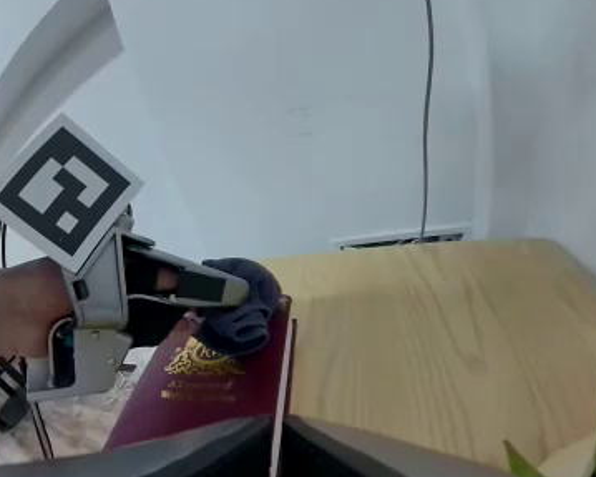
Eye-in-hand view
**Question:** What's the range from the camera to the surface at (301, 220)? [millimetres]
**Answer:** 584

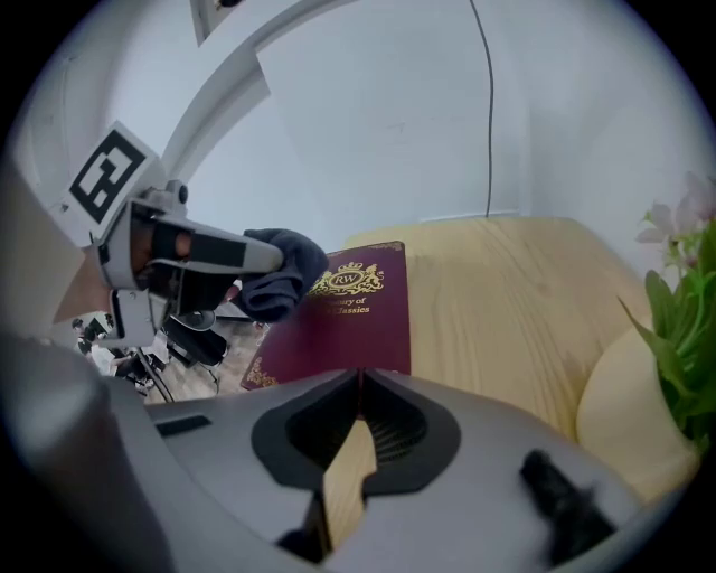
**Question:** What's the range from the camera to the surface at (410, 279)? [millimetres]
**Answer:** 248

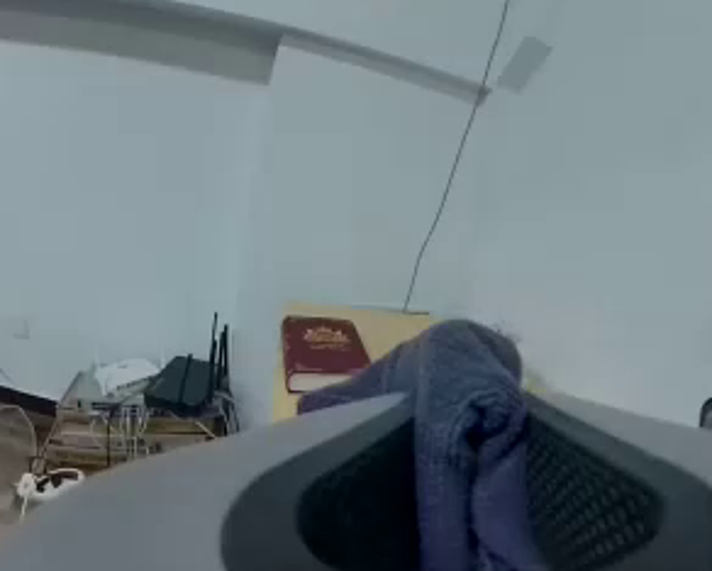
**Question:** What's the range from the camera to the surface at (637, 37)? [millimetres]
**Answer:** 551

